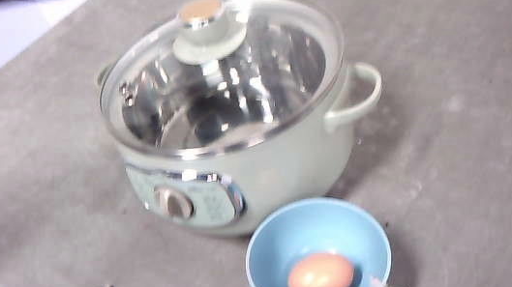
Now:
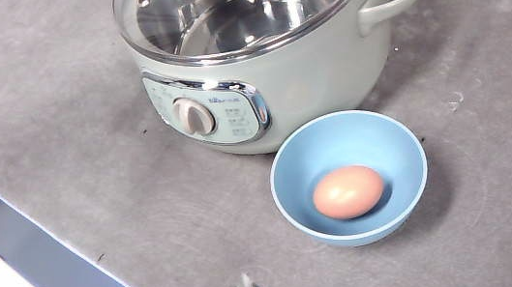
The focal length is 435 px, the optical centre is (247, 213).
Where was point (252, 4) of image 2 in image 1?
[228, 99]
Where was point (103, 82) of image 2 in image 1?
[85, 164]
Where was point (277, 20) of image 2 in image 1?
[251, 114]
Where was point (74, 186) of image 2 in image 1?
[50, 266]
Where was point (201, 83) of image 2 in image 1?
[181, 174]
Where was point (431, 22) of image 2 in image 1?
[390, 119]
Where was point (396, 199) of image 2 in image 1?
[365, 284]
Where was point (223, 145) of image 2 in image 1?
[200, 228]
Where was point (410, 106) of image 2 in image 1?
[374, 194]
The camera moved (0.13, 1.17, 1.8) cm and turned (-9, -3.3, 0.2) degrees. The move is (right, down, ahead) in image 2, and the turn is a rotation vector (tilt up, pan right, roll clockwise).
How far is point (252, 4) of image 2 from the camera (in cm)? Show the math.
Same point in image 1: (228, 99)
Lens distortion: small
Corrected for the turn = (228, 99) rotated by (9, 3.3, -0.2) degrees = (252, 22)
Shift in y = 22 - 4 = 18 px
Pixels from centre = 22 - 213 = -191 px
Depth = (focal length · move down - pixels from centre · move ahead) / shift = (435 · 1.17 - (-191) · 1.8) / 18 = (508.95 - (-343.8)) / 18 = 852.75 / 18 = 47.4 cm
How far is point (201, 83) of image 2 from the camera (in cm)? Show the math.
Same point in image 1: (181, 174)
Lens distortion: small
Corrected for the turn = (181, 174) rotated by (9, 3.3, -0.2) degrees = (205, 104)
Shift in y = 104 - 83 = 21 px
Pixels from centre = 104 - 213 = -109 px
Depth = (focal length · move down - pixels from centre · move ahead) / shift = (435 · 1.17 - (-109) · 1.8) / 21 = (508.95 - (-196.2)) / 21 = 705.15 / 21 = 33.6 cm
